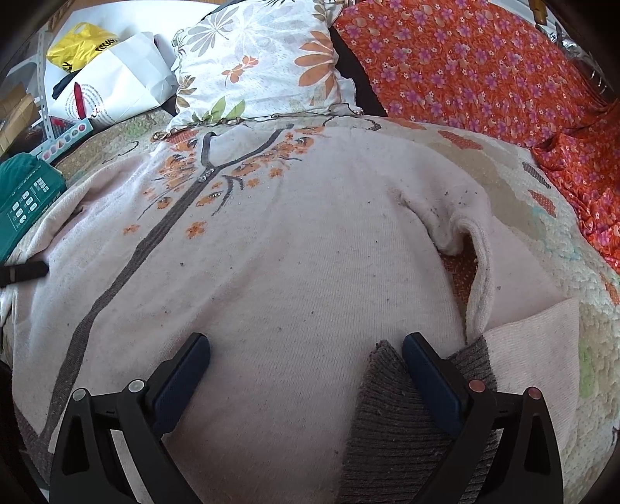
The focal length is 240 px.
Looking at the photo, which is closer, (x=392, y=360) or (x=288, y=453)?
(x=288, y=453)

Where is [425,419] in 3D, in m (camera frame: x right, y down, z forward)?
(0.048, 0.062, 0.073)

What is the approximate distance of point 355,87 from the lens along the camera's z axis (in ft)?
1.278

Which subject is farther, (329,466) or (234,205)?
(234,205)

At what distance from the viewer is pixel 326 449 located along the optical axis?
75mm

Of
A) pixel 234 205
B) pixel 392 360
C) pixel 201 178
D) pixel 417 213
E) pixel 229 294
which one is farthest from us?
pixel 201 178

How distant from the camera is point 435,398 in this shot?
0.225ft

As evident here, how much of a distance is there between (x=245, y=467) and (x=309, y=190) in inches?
7.57

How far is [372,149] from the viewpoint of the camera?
0.236 meters

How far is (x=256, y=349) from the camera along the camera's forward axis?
0.351 feet

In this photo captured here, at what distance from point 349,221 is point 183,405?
14.6 centimetres

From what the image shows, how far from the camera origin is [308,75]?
341 mm

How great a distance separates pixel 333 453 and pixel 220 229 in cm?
15.9

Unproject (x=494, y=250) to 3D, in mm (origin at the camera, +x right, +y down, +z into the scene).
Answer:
(155, -14, 151)

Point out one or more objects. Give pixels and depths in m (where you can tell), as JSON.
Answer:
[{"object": "grey zip band", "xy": [155, 233]}, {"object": "white paper bag", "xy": [116, 81]}, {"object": "grey ribbed cuff", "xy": [388, 407], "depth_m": 0.081}, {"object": "pale pink knit sweater", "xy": [291, 252], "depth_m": 0.147}, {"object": "teal box", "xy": [27, 194]}, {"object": "cream patterned bedspread", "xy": [504, 163]}]

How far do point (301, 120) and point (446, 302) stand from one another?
0.391 metres

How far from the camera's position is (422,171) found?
7.40 inches

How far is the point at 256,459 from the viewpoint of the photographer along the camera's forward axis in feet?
0.234
